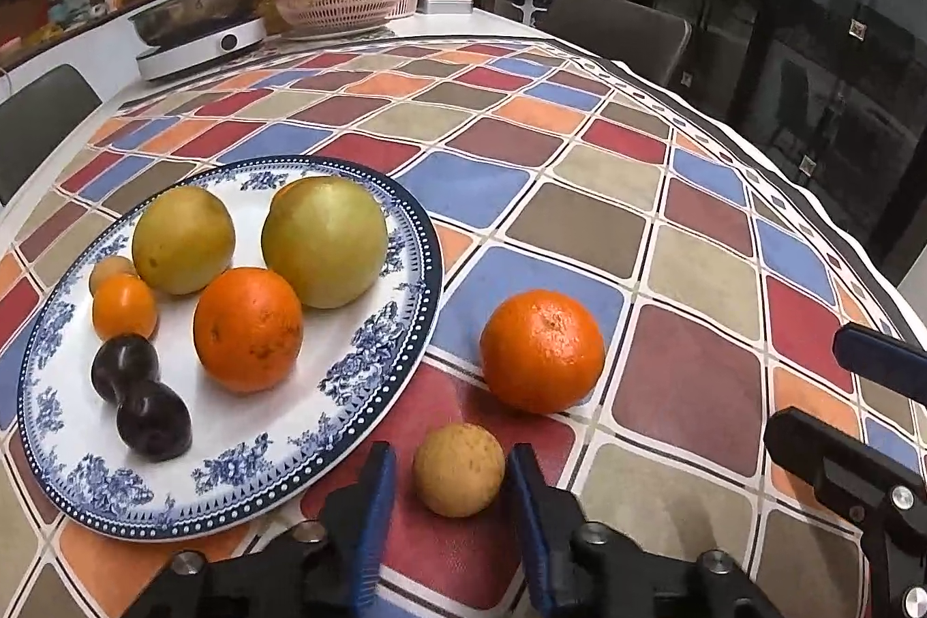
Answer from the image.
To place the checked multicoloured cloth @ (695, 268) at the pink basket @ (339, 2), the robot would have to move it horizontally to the left in the image.
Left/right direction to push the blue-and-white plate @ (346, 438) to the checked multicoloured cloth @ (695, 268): right.
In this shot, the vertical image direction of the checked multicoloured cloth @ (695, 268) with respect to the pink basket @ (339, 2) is down.
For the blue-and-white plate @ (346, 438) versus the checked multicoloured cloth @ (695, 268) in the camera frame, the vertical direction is down.
